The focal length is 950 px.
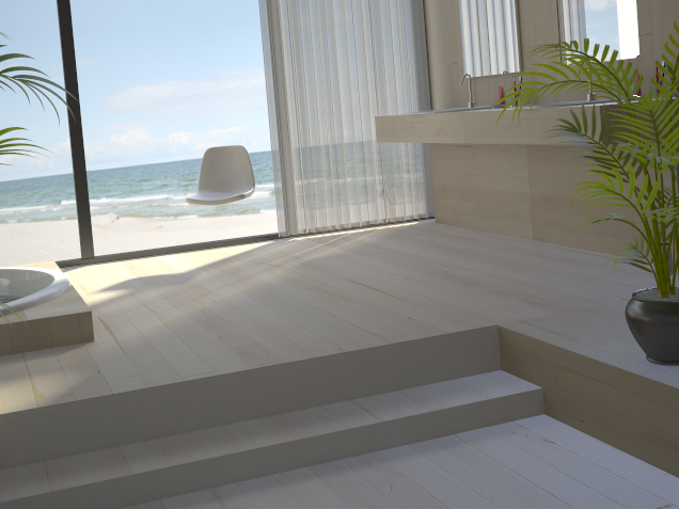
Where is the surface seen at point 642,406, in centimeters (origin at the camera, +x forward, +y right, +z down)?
(289, 90, 44)

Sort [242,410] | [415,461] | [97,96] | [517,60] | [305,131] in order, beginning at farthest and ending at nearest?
[97,96]
[305,131]
[517,60]
[242,410]
[415,461]

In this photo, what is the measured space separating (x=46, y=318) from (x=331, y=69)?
10.4 ft

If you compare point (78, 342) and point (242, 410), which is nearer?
point (242, 410)

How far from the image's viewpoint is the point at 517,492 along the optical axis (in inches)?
109

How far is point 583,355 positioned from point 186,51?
1383 centimetres

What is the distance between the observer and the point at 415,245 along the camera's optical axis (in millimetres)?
5654

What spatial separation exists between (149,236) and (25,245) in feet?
6.78

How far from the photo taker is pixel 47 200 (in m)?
15.7

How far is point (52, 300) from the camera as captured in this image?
413cm

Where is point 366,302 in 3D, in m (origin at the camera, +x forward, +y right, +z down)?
(4.18, 0.12, 0.21)

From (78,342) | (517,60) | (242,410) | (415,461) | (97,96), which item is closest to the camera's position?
(415,461)

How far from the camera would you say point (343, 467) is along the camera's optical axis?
120 inches

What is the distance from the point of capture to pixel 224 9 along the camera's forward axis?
15984mm

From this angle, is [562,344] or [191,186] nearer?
[562,344]

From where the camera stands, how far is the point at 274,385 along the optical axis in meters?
3.30

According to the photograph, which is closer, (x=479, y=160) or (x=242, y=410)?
(x=242, y=410)

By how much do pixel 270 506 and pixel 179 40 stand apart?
1408 cm

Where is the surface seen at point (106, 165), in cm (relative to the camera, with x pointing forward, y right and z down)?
(1590, -397, -150)

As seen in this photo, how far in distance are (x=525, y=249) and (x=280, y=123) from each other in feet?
6.33

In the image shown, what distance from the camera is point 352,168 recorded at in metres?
6.43

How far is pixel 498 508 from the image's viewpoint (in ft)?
8.80

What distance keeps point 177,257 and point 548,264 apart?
2.37 meters
